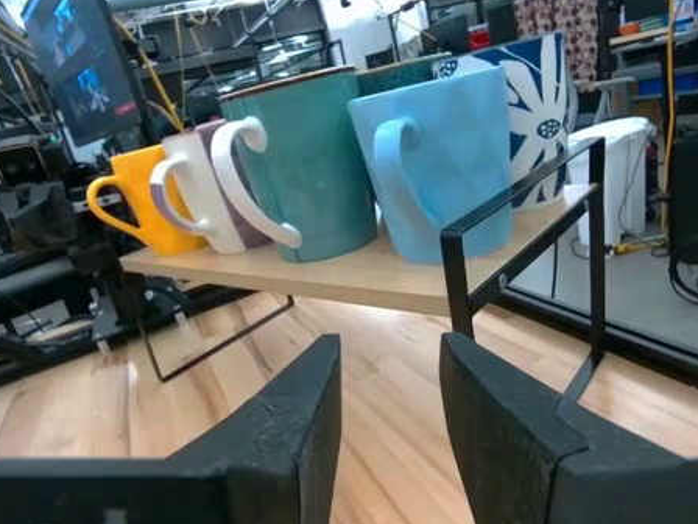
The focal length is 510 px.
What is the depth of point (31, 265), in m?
1.021
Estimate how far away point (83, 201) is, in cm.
56.9
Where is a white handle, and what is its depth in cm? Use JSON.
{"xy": [246, 128], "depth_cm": 30.9}
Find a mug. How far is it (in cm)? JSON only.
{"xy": [312, 212], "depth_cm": 33.7}
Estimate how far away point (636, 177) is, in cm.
259.9
